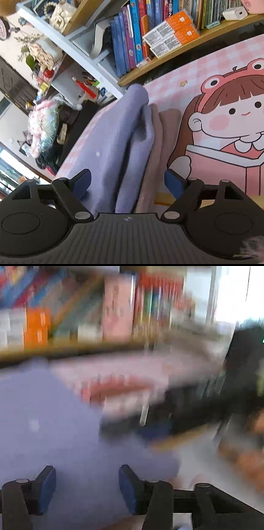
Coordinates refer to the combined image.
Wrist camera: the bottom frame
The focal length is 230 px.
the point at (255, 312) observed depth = 1.68m
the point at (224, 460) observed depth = 0.28m
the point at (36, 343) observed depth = 0.48m
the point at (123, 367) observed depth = 0.52m
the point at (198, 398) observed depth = 0.17m
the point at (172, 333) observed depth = 0.67m
